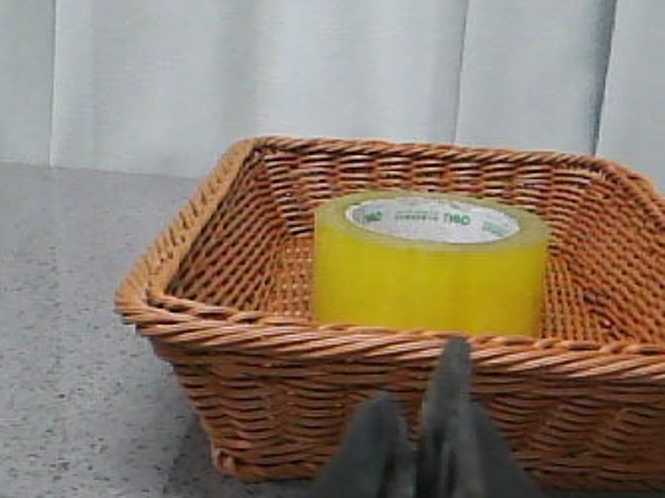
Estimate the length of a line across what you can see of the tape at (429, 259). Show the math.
Actual size ≈ 10.5 cm
Edge pixels: (314, 254), (546, 271)
Apparent size = sqrt((546 - 314)^2 + (271 - 254)^2) = 233 px
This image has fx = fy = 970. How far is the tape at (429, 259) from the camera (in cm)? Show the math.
Distance = focal length * actual size / apparent size = 970 * 10.5 / 233 = 43.7 cm
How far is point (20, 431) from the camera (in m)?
0.36
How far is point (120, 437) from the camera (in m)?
0.36
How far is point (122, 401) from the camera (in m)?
0.39
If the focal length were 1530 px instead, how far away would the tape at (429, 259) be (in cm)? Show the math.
Distance = focal length * actual size / apparent size = 1530 * 10.5 / 233 = 68.9 cm
